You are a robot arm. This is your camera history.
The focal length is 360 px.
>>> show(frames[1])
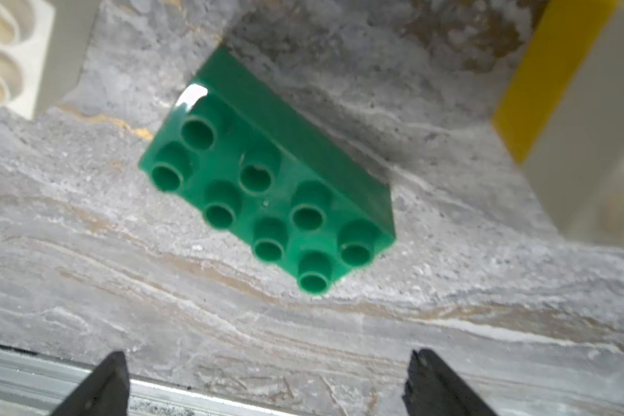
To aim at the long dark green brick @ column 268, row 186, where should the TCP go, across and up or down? 0.1 in to the left, 1.8 in up
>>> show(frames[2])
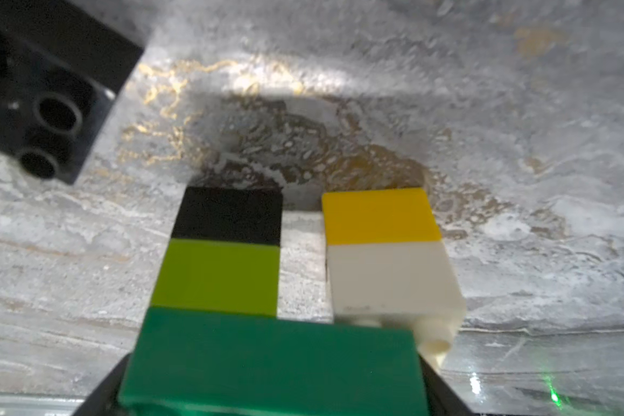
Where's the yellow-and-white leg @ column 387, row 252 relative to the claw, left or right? Right
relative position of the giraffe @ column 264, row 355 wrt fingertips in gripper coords 0.1 in to the left, 0.7 in up, 0.4 in back
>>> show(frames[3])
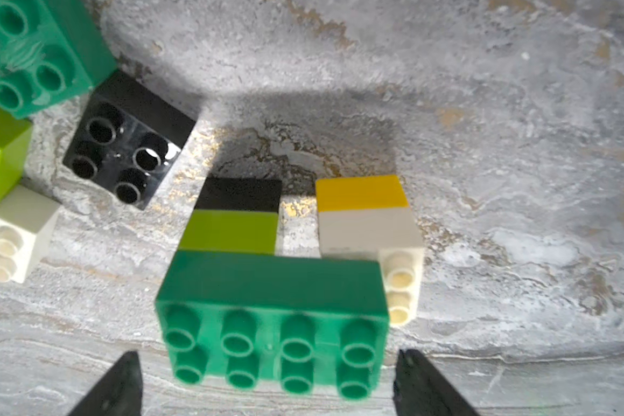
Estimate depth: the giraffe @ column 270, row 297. About 3.9 in
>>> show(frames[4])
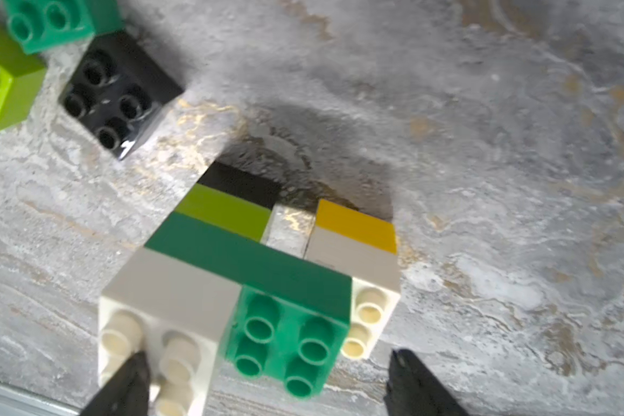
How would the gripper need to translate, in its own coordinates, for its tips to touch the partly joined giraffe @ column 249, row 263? 0.3 in to the left, 0.6 in up, 0.9 in forward
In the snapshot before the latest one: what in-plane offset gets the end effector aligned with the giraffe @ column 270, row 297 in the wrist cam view 0.1 in to the left, 0.6 in up
